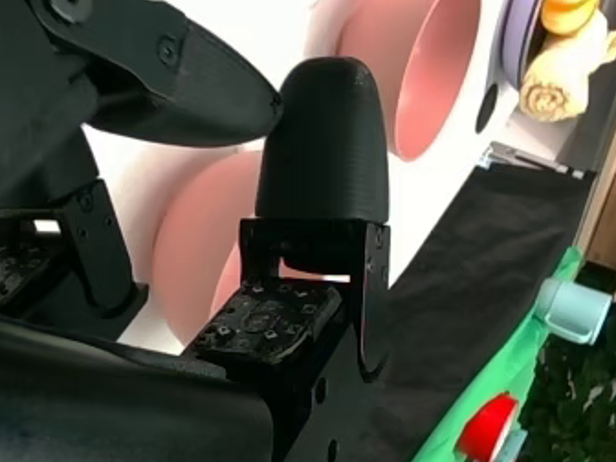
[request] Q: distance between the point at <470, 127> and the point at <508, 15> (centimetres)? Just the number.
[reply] 12.0
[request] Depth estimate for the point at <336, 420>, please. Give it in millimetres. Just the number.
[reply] 121
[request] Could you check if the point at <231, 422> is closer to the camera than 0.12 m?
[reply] Yes.
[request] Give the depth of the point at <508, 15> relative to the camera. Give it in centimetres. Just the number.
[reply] 66.0
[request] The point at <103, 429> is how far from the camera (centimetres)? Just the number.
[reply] 6.9
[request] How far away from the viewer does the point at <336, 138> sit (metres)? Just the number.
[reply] 0.135
